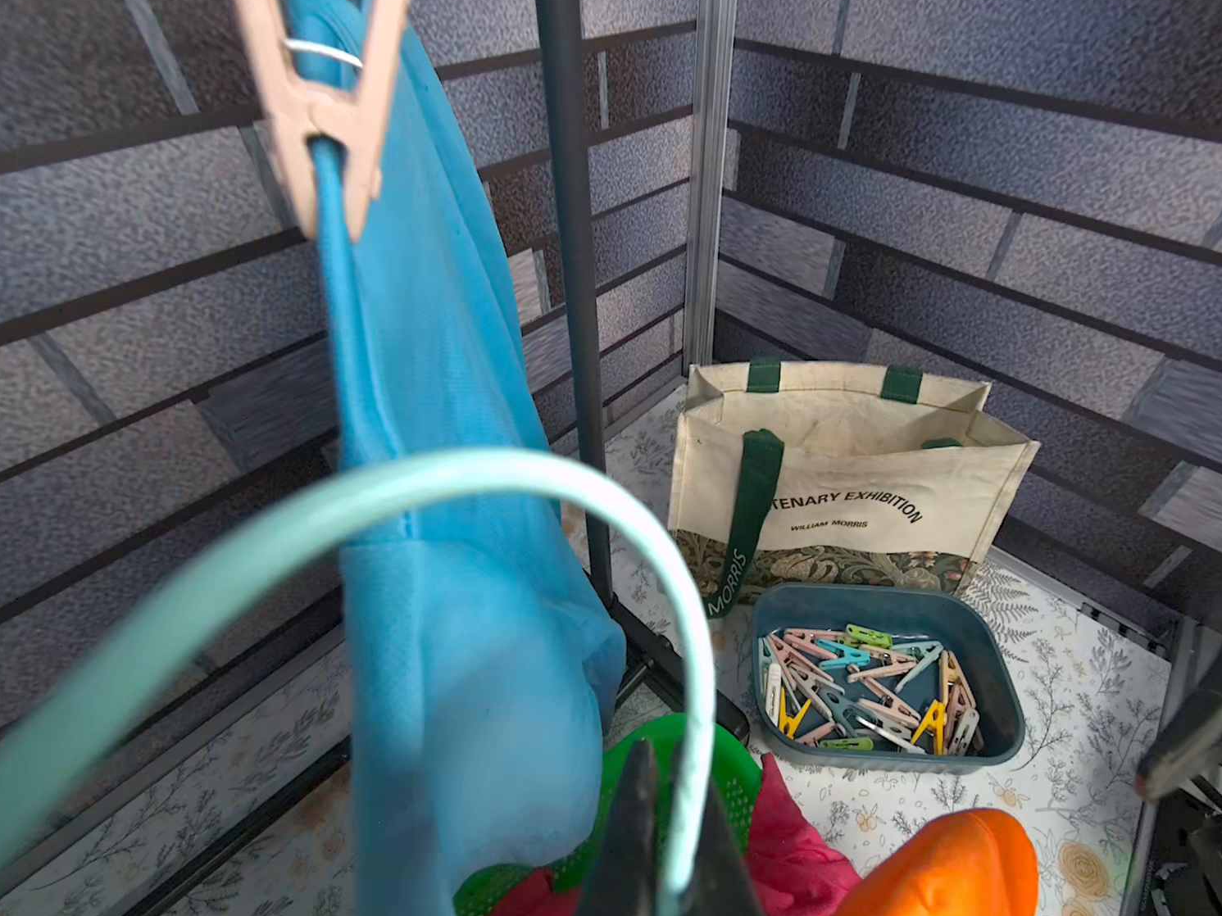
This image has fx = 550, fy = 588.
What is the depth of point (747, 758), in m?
0.448
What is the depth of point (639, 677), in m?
0.572
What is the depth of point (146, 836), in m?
0.486
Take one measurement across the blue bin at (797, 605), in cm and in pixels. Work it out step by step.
Actual size ≈ 18.1 cm
Edge pixels: (884, 769), (892, 587)
Apparent size = √((892 − 884)² + (769 − 587)²) = 182 px
